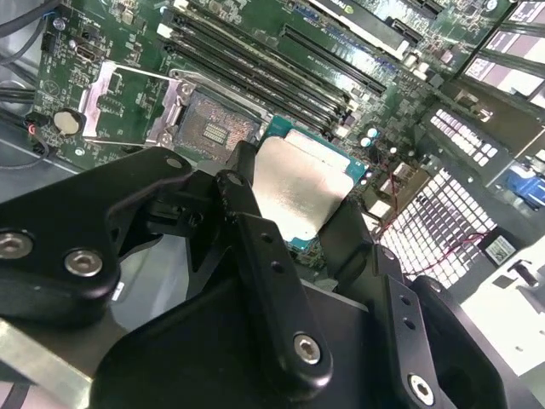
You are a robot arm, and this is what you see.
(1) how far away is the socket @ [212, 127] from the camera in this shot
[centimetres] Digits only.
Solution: 28.2
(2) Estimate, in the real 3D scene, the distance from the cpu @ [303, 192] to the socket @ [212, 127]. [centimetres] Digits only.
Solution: 16.4
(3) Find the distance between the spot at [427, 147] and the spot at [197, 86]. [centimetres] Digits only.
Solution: 19.3
